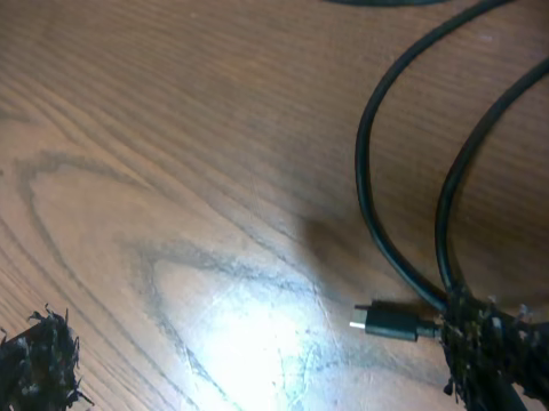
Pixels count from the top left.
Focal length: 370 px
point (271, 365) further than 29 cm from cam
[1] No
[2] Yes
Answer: [1]
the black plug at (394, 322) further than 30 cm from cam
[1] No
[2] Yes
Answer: [1]
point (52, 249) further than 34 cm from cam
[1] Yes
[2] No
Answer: [2]
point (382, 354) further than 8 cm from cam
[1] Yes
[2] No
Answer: [1]
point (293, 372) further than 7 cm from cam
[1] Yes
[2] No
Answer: [1]
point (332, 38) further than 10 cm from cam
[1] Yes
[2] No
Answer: [1]
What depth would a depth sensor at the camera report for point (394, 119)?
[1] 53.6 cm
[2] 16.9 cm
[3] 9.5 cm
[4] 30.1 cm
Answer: [2]
